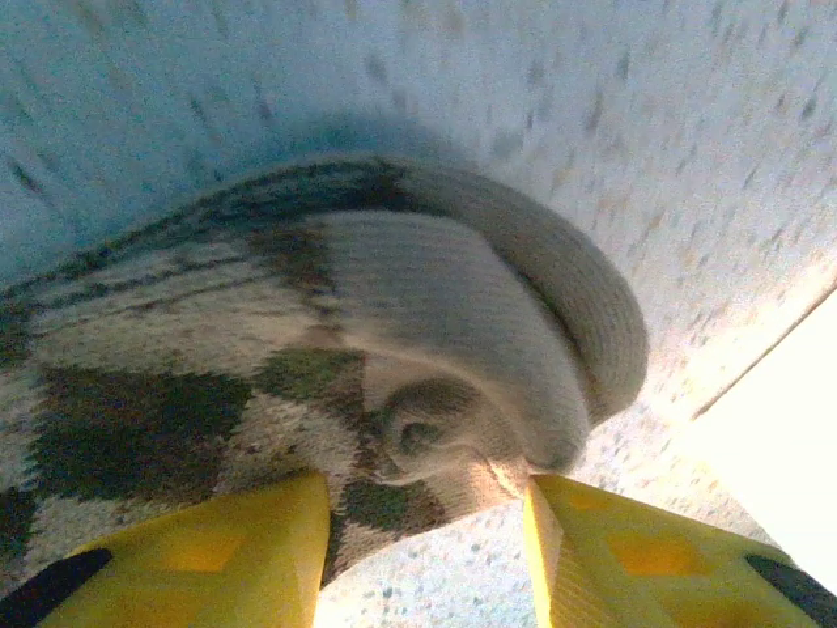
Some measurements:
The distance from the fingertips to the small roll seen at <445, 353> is 3.3 cm.
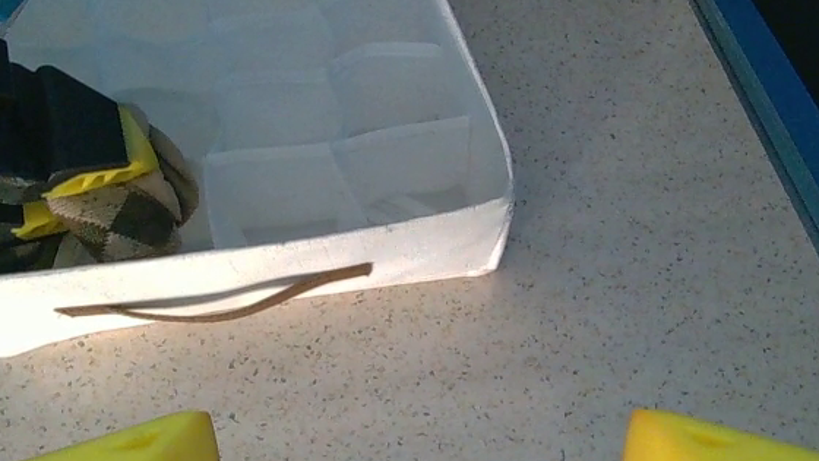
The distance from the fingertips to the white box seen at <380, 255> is 21.3 cm.
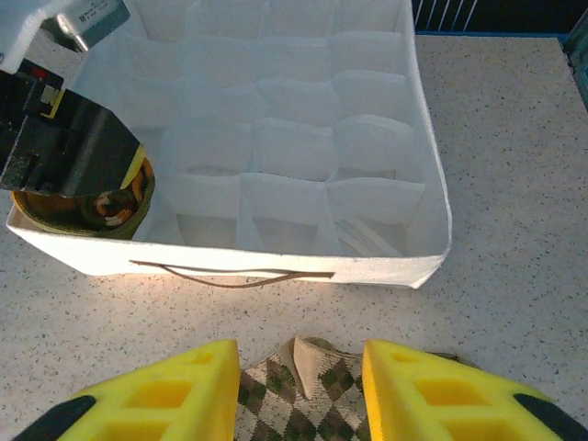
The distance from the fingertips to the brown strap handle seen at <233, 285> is 26.2 cm.
